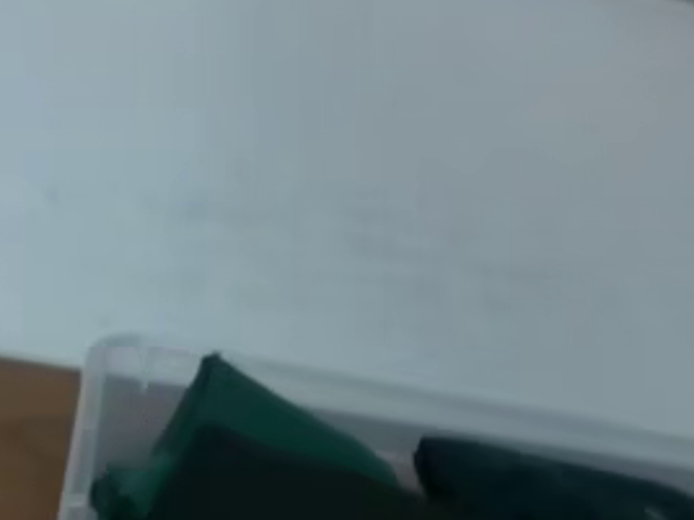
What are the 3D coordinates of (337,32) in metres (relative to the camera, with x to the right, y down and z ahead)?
(-0.009, -0.154, 0.591)

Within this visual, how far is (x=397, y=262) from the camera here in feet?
2.179

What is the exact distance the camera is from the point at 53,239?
588 millimetres

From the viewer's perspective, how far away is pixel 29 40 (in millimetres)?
539

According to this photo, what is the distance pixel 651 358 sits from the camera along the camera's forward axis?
757 mm

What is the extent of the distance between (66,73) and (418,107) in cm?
24.8

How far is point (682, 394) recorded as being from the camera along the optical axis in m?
0.779

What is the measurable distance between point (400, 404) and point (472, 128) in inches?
10.38

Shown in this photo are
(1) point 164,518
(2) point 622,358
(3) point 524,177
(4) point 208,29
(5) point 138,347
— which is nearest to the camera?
(1) point 164,518

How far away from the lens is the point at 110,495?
1.047ft

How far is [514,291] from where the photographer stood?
700 millimetres

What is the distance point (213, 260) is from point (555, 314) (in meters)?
0.284

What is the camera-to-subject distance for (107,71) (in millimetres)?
559

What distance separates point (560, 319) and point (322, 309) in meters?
0.199

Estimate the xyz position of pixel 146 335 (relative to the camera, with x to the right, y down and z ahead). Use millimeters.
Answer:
(-155, 58, 633)

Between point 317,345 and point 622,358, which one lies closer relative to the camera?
point 317,345

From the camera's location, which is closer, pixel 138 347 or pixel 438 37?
pixel 138 347

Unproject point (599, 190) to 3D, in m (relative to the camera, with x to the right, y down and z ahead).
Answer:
(0.187, -0.052, 0.686)

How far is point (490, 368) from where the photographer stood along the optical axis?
0.721 metres

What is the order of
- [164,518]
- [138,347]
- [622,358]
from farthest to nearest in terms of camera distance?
[622,358]
[138,347]
[164,518]

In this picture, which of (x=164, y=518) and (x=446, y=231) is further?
(x=446, y=231)

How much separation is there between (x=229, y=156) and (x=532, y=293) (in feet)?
0.886

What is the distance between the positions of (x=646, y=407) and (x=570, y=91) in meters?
0.295
